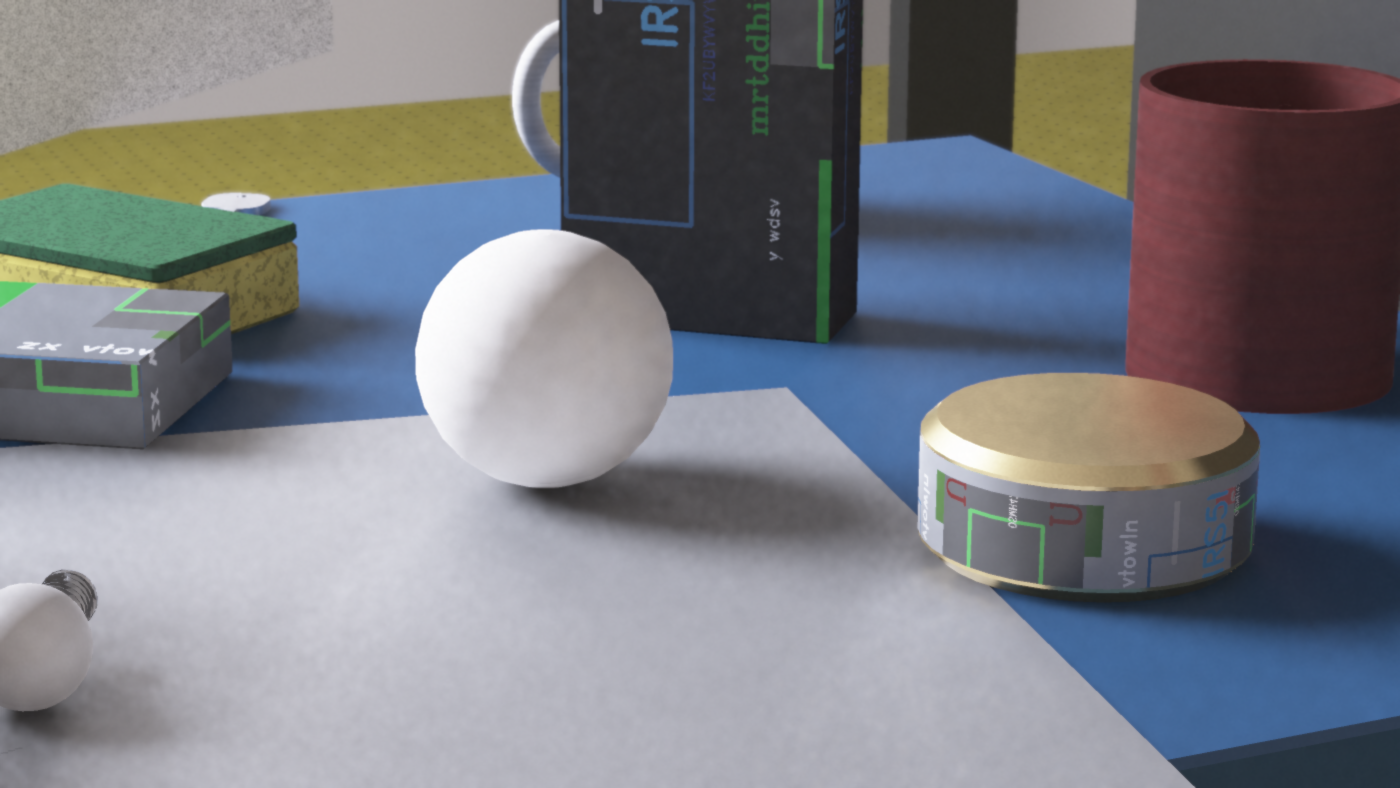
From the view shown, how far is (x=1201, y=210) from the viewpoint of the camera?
2.777 ft

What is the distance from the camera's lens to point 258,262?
933mm

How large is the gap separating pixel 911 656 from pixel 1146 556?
6.8 cm

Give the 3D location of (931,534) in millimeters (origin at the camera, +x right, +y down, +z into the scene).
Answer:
(58, 35, 729)

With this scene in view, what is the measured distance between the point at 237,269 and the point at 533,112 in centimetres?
16.1

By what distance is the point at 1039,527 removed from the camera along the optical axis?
0.702 meters

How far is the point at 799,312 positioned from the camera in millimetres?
921

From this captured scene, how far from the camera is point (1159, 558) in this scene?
2.306 ft

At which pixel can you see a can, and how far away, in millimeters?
(1088, 486), 696 millimeters

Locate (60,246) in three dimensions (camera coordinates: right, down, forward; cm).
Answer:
(-20.1, -4.6, 91.5)

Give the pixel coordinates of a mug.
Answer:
[1267, 233]

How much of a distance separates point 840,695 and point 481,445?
0.493ft

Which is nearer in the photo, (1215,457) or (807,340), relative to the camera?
(1215,457)

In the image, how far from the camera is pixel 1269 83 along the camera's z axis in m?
0.904

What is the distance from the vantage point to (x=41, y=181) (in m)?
4.843

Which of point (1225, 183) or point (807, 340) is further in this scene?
point (807, 340)

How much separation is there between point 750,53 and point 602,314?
0.573 feet

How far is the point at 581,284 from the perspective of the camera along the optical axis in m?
0.756

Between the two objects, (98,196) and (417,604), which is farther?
(98,196)
